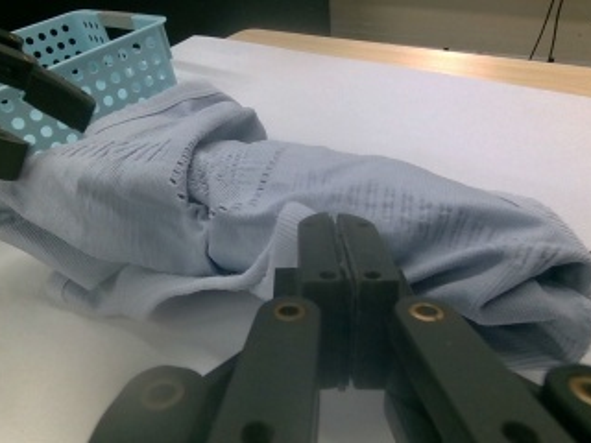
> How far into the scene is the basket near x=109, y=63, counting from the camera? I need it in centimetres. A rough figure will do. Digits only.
35
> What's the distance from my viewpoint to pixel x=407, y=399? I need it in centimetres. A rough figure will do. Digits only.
7
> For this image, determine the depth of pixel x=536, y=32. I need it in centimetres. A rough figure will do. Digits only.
119
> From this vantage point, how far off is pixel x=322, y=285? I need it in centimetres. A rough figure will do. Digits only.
8
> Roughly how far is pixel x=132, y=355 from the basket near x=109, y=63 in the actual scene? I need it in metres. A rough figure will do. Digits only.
0.27
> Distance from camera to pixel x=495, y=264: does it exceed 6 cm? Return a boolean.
true
